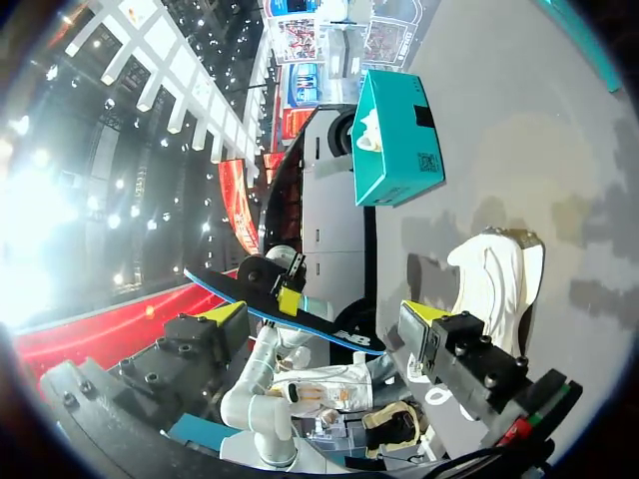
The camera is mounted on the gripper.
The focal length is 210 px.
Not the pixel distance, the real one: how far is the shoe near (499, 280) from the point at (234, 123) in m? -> 7.72 m
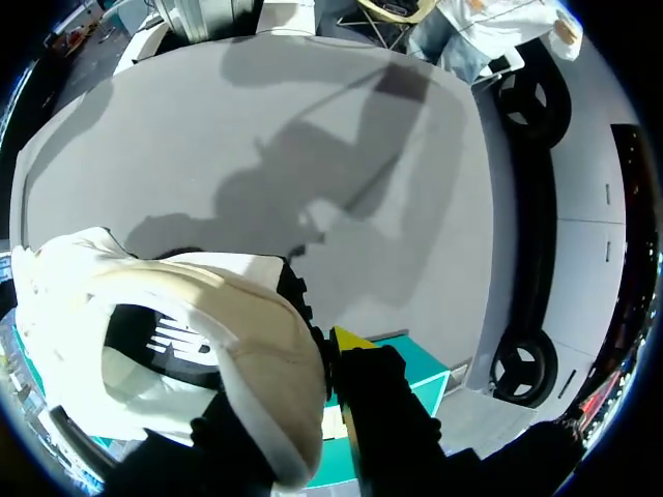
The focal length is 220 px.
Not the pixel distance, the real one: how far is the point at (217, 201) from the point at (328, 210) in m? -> 0.17 m
